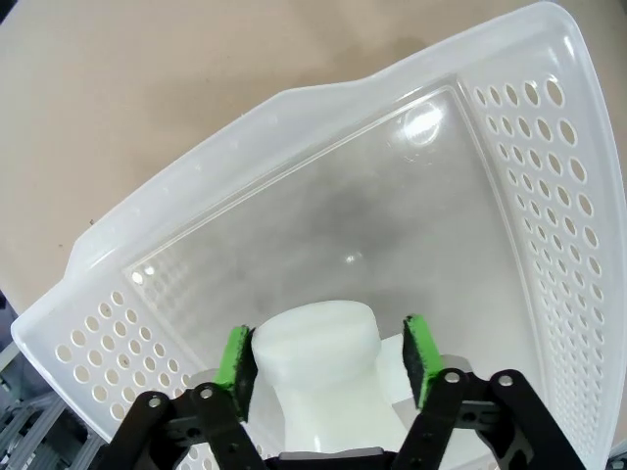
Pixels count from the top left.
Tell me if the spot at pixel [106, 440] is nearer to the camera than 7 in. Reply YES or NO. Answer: YES
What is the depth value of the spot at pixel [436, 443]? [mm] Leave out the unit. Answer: 74
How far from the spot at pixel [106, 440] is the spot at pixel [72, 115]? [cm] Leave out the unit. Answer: 15.4
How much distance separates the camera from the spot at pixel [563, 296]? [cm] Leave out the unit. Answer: 12.6
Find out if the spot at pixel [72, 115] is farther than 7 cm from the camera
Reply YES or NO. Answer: YES
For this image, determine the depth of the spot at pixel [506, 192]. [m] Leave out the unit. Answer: 0.140
